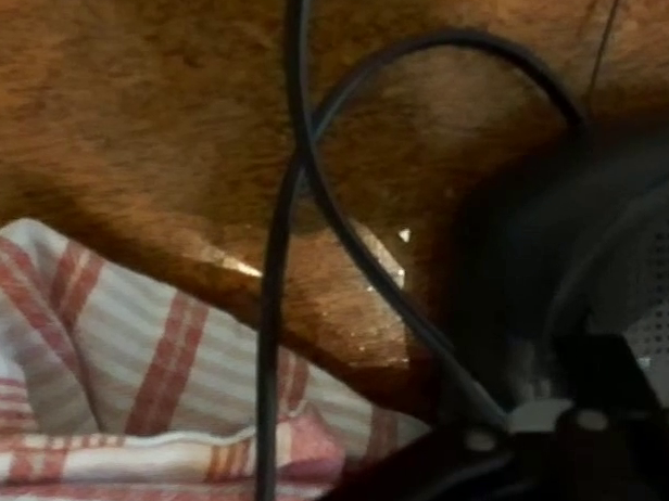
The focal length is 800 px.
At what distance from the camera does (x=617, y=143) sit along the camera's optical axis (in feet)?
0.57

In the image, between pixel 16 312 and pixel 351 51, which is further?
pixel 351 51

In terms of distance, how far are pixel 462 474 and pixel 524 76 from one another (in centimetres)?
12.5

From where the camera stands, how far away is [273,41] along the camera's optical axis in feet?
0.65

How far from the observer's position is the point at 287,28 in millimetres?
191

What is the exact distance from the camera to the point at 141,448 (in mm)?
162

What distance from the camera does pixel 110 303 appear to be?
196 mm

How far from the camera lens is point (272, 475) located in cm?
16.7

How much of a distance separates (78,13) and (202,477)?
4.25 inches

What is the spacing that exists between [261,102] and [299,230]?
1.33 inches

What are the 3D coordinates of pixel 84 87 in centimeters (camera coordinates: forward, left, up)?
(19.9, 5.7, 3.8)

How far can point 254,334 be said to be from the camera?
0.689 ft

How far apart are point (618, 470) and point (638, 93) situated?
0.13m

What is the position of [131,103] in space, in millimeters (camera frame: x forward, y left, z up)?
(200, 47, 34)

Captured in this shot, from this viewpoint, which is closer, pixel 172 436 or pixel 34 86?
pixel 172 436

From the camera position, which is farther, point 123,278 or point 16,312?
point 123,278

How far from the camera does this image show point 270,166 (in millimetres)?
206

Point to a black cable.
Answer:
(268, 313)
